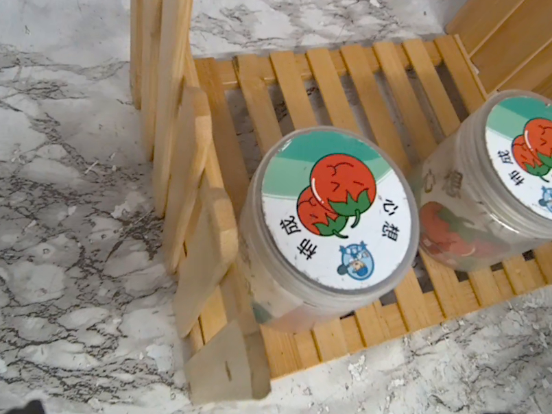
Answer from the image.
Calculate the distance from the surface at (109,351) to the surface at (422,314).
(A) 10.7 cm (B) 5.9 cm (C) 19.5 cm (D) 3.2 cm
C
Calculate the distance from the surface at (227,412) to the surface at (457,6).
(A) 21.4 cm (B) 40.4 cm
B
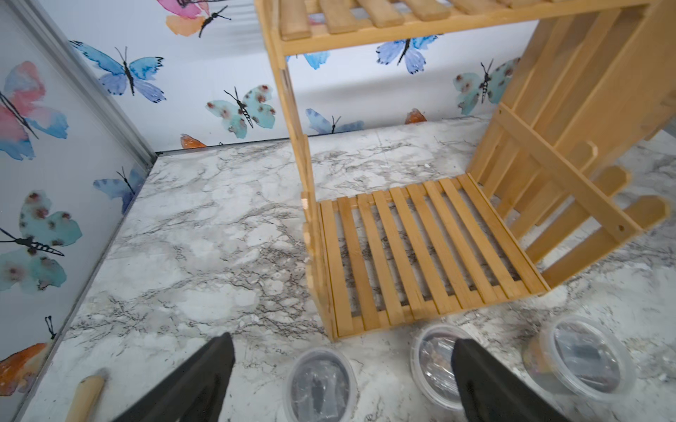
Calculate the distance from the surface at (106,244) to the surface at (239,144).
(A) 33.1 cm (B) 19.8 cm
A
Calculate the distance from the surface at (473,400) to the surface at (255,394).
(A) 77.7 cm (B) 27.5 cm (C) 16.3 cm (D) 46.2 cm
B
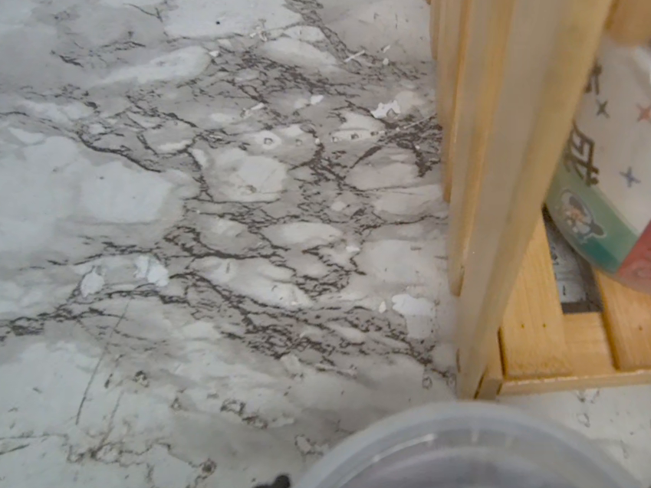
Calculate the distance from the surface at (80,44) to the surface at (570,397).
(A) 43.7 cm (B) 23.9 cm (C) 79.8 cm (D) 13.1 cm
B
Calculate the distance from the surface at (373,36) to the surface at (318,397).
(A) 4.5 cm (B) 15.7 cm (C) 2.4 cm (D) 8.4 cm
B
